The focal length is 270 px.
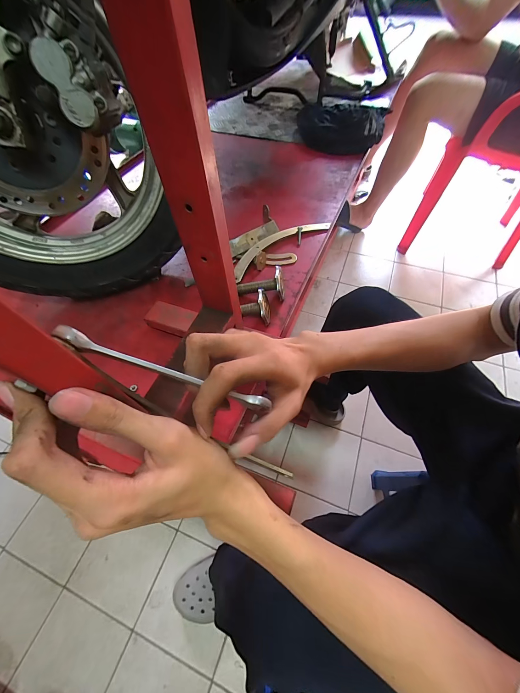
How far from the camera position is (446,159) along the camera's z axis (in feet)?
3.20

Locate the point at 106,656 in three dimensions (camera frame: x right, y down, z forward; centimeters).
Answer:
(-33.8, 68.6, 59.6)

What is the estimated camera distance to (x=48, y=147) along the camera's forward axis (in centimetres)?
32.3

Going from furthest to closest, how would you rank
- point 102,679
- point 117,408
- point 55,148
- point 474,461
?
point 102,679, point 474,461, point 55,148, point 117,408

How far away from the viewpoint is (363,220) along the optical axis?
1289 millimetres

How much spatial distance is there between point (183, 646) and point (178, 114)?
925 millimetres

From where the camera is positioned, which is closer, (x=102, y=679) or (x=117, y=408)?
(x=117, y=408)

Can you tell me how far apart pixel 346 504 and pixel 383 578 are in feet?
1.87

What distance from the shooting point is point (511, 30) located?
2.905ft

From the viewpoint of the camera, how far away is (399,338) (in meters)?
0.30

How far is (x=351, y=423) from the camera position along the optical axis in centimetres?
82.5

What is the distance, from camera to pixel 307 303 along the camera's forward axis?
3.626 feet

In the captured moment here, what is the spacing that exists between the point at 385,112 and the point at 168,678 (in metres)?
1.57

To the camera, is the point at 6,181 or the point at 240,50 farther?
the point at 240,50

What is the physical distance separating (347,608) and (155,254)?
0.48 metres

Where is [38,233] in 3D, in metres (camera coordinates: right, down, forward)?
(-0.338, -0.172, 0.412)

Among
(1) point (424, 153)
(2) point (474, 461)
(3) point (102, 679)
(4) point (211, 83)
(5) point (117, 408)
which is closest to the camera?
(5) point (117, 408)

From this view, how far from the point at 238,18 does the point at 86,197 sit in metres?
0.39

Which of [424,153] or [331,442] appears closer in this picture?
[331,442]

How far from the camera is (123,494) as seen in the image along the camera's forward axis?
0.13 m

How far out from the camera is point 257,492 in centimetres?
18.6

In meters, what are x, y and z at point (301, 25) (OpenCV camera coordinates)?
(0.074, -0.579, 0.486)

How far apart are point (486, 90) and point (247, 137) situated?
744 millimetres
